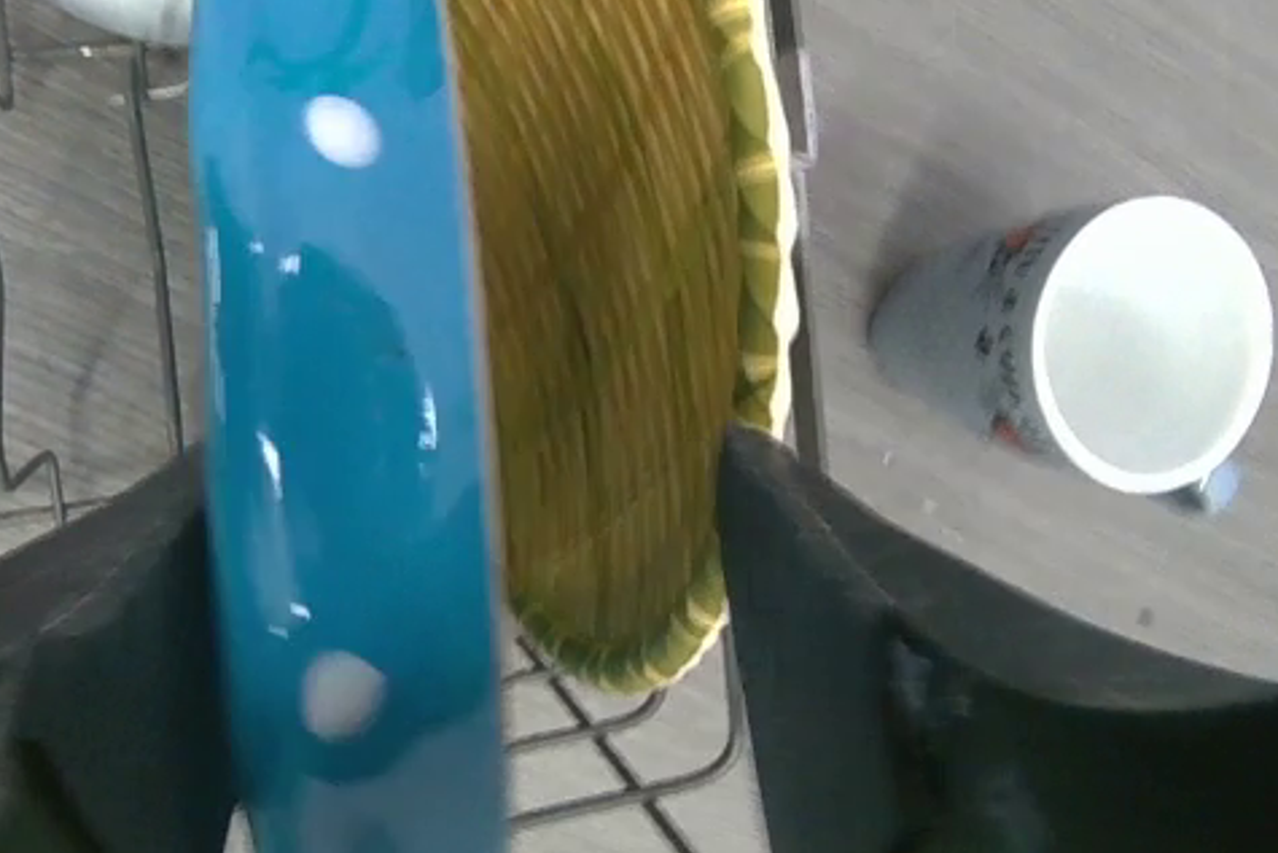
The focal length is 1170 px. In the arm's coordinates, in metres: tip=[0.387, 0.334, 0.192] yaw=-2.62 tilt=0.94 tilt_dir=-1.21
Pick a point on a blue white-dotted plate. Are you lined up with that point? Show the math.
Blue white-dotted plate: at (337, 474)
Going straight down, the gripper lands at: (366, 403)
Gap right in the image: about -0.023 m
Gap up in the image: about 0.000 m
Image right, in the arm's axes = (cos(yaw), sin(yaw)) = (cos(-2.62), sin(-2.62)) = (-0.867, -0.498)
Image up, in the arm's axes = (-sin(yaw), cos(yaw)) = (0.498, -0.867)
Move = gap right * image right + gap up * image up = -0.023 * (-0.867, -0.498) + 0.000 * (0.498, -0.867) = (0.020, 0.011) m
Target = tip + move = (0.387, 0.334) + (0.020, 0.011) = (0.407, 0.345) m
Length of the move = sqrt(0.020^2 + 0.011^2) = 0.023 m
Lined up (within 0.02 m)? 0.023 >= 0.02, so no
